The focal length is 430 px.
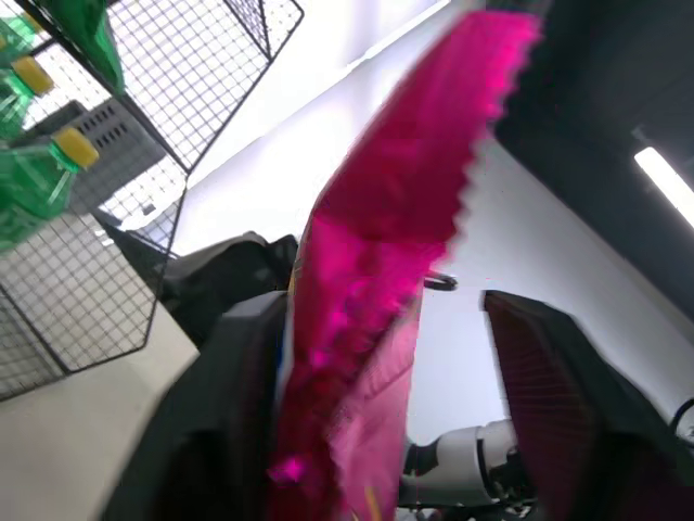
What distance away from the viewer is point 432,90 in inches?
3.14

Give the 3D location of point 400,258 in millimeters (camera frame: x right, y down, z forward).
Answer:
(10, -2, 76)

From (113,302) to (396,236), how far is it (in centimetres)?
61.9

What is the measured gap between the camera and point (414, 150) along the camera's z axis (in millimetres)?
79

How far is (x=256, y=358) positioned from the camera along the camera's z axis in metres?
0.07

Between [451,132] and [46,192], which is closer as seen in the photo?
[451,132]

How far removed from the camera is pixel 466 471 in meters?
0.37

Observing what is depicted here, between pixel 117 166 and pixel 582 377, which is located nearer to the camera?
pixel 582 377

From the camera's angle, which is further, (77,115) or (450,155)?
(77,115)

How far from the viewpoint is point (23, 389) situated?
1.080ft

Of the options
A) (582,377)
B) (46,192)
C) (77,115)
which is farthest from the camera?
(77,115)

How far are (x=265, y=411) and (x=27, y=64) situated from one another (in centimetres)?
42.6

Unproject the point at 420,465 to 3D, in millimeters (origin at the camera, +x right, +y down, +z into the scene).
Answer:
(74, 192, 411)

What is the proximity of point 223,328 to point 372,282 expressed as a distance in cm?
2.8

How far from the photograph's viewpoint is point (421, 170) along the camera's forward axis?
3.09 inches

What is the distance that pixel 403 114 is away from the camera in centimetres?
8.0

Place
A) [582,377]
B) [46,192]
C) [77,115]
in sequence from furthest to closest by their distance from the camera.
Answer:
[77,115] → [46,192] → [582,377]

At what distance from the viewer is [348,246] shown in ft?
0.26

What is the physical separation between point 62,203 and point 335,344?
35.0 cm

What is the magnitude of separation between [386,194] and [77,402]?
0.42 meters

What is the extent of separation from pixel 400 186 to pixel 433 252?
0.045 feet

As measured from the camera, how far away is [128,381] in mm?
488

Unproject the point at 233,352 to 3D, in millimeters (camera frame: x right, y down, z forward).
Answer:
(-18, 14, 69)
